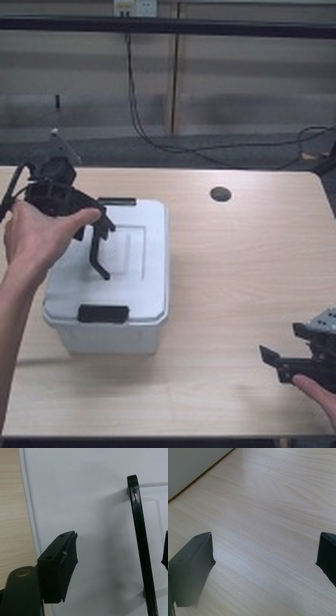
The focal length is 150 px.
How much distance separates the camera from the surface at <21, 485> (mm)?

253

Please give distance of the surface at <23, 523> from the surface at <8, 529>. Measure in mm.

23

Estimate the real-world distance between the surface at <20, 525> and the surface at <1, 557>. Measure in mm.

56

Find the depth of the surface at <23, 523>. Measure in mm.

254

For this image, determine the depth of the surface at <8, 529>. Measure in mm.

251

What distance separates the surface at <10, 511> from the camera (mm)?

251

